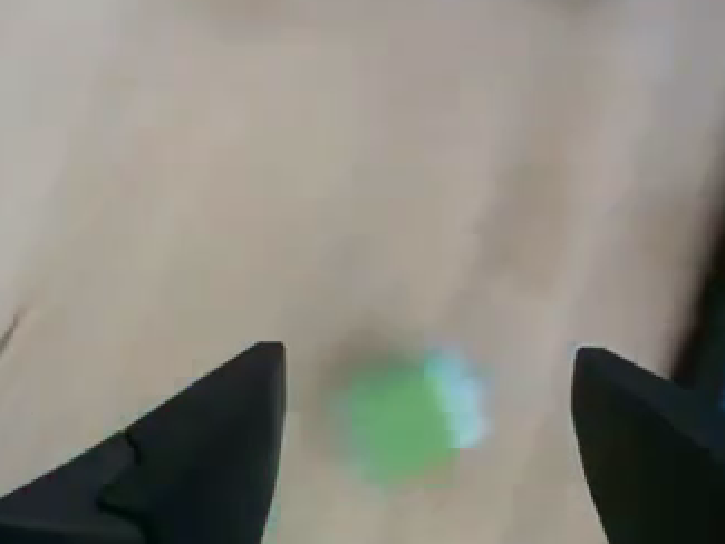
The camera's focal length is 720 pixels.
What depth would a depth sensor at the camera report for the spot at pixel (34, 61)?
22.2cm.
Is the spot at pixel (70, 166) more than 50cm from where the picture was taken?
No.
How far apart, point to point, are the spot at pixel (34, 61) and the spot at pixel (480, 219)?
15.8cm.
i need the depth for the spot at pixel (50, 422)
22.5cm.
How much is the distance from the spot at pixel (50, 422) to the spot at pixel (213, 409)?
16.8cm.
i need the depth for the spot at pixel (489, 152)
26.3cm.
What depth would a depth sensor at the camera report for the spot at pixel (213, 409)?
8.1cm.
Report the depth value at the spot at pixel (480, 219).
26.3cm.
